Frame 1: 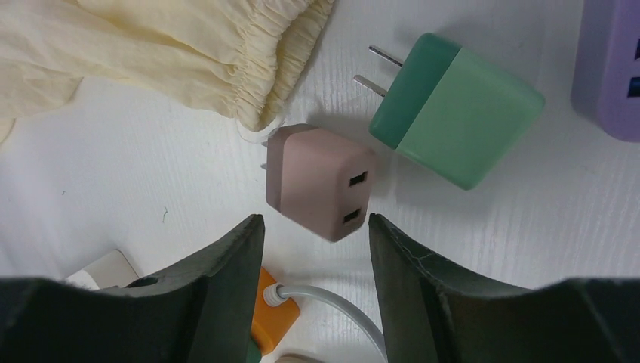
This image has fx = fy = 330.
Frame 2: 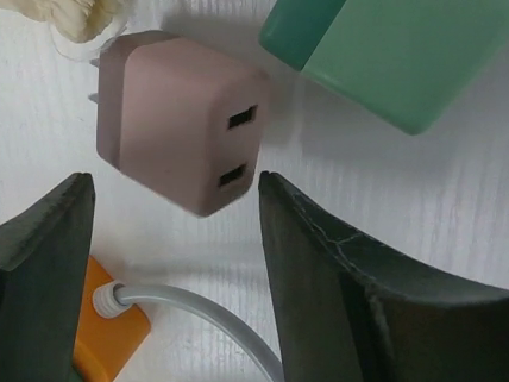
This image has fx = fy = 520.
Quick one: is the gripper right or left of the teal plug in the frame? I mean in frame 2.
left
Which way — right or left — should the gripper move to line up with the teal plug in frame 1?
right
